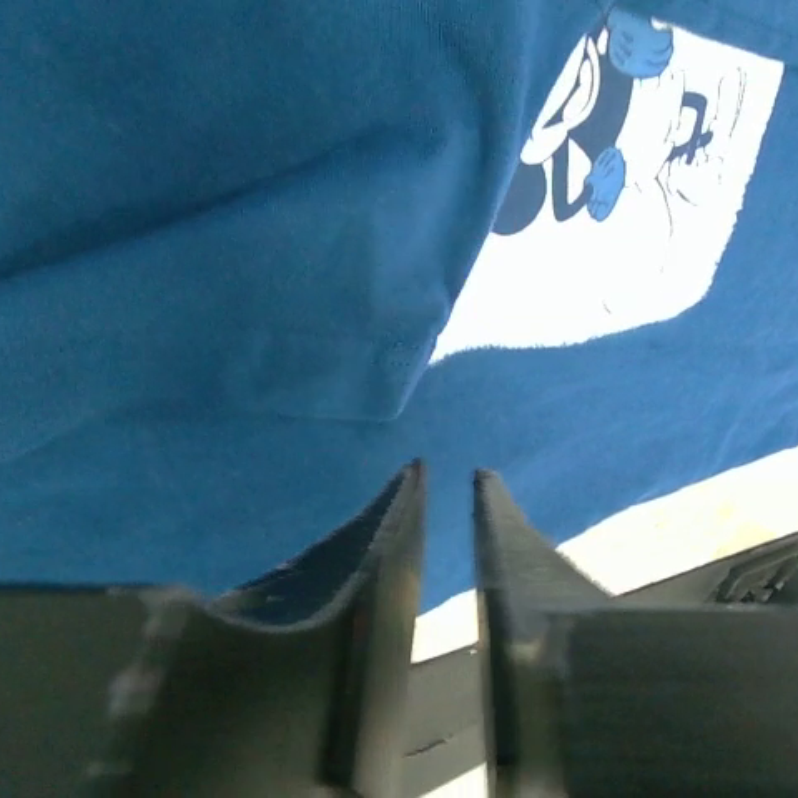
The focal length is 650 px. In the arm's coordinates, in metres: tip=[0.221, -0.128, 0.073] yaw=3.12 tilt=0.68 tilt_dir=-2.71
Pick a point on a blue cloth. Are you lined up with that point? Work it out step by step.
Blue cloth: at (220, 208)
Spot straight below the gripper: (342, 376)
Gap right in the image ≈ -0.025 m
Gap up in the image ≈ 0.053 m
Image right, in the arm's axes = (cos(yaw), sin(yaw)) = (cos(3.12), sin(3.12)) = (-1.000, 0.022)
Image up, in the arm's axes = (-sin(yaw), cos(yaw)) = (-0.022, -1.000)
Move = gap right * image right + gap up * image up = -0.025 * (-1.000, 0.022) + 0.053 * (-0.022, -1.000) = (0.024, -0.054) m
Goal = tip + move = (0.221, -0.128) + (0.024, -0.054) = (0.245, -0.182) m
Distance to move = sqrt(0.024^2 + (-0.054)^2) = 0.059 m
Lined up (within 0.02 m)? 0.059 >= 0.02, so no
